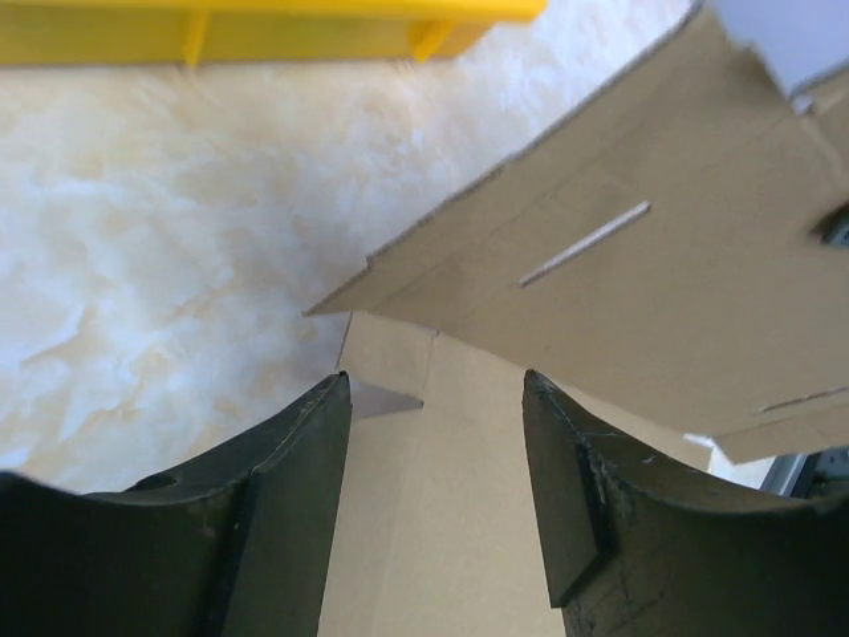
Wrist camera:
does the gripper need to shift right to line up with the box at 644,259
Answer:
Yes.
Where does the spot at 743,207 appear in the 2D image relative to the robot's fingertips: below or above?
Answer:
Above.
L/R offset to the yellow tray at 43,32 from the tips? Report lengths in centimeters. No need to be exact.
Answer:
13cm left.
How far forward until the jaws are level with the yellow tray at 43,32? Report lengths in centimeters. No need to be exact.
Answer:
10cm.
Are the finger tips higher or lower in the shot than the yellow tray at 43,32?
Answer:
Lower.
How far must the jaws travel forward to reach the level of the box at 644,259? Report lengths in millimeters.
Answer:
44mm.
